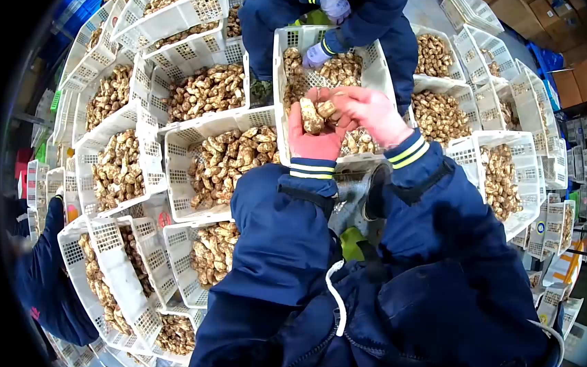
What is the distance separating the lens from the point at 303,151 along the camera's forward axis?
0.335 metres

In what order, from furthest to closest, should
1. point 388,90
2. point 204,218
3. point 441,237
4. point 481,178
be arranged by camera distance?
point 204,218 > point 388,90 > point 481,178 > point 441,237

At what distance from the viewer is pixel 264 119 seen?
79.9 cm

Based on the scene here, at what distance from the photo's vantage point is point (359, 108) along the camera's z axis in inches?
11.35

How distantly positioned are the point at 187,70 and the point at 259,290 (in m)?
0.982

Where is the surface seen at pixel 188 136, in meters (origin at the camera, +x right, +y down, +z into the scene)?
(-0.441, -0.192, 0.786)

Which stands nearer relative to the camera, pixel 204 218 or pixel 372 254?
pixel 372 254

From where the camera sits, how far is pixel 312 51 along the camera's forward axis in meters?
0.617

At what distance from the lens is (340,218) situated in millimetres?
865

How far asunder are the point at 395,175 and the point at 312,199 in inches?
5.37

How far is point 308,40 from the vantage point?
61.3 cm

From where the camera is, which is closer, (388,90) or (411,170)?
(411,170)

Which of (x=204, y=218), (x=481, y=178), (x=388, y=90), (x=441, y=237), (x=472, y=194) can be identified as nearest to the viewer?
(x=472, y=194)

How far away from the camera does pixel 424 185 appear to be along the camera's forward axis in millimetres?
270

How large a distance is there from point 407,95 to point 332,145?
1.771ft

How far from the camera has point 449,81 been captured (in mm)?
707

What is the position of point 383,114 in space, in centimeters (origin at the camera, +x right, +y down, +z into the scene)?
(12.7, -10.1, 27.3)

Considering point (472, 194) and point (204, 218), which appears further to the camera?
point (204, 218)

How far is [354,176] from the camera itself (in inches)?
34.63

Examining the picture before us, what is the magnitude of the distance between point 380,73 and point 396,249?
0.538 metres

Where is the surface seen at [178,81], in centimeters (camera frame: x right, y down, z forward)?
(-56.7, -48.6, 82.4)

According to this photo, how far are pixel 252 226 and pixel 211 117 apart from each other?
0.559m

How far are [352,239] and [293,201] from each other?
56.5 cm
